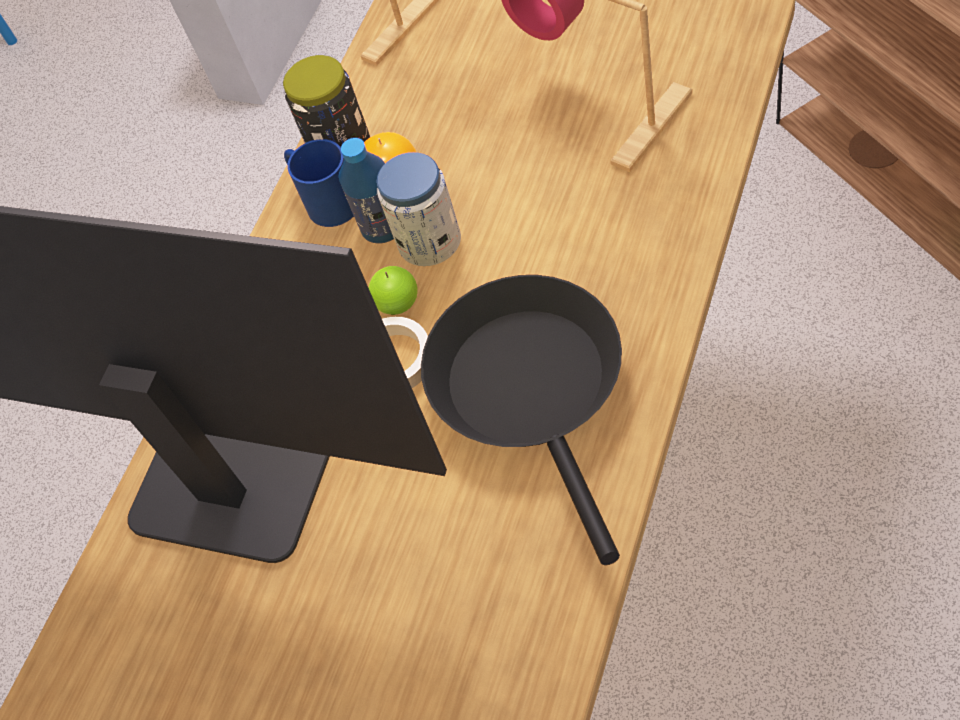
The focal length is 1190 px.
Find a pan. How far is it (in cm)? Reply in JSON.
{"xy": [527, 373], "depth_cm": 144.0}
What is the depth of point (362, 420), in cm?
116.0
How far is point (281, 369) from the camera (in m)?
1.112
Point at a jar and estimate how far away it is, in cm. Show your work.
Position in the image: (323, 101)
Opposite edges: (306, 57), (337, 143)
Size in pixels = sqrt((337 - 306)^2 + (143 - 57)^2) = 91 px
True size: about 11.8 cm
Depth = focal length * true size / size in pixels = 1190 * 11.8 / 91 = 154.3 cm
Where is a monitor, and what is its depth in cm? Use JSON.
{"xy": [208, 367], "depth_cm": 115.1}
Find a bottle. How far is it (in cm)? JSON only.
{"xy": [364, 190], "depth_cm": 150.3}
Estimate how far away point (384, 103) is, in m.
1.732
